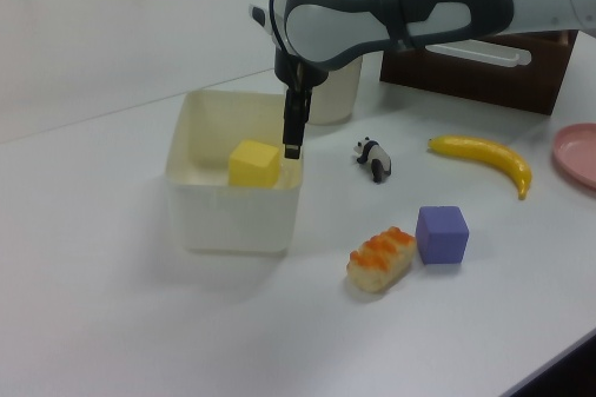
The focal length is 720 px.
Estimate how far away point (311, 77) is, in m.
0.943
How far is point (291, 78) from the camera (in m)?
0.944
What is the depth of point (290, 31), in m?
0.771
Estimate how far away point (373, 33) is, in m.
0.728
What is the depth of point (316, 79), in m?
0.949
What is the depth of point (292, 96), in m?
0.959
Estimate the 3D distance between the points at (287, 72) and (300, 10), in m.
0.197
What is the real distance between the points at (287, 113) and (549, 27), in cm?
37.7
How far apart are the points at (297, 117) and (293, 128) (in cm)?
1.9
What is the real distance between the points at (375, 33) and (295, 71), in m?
0.230
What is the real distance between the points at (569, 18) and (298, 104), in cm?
39.5
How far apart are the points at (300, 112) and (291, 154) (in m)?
0.089
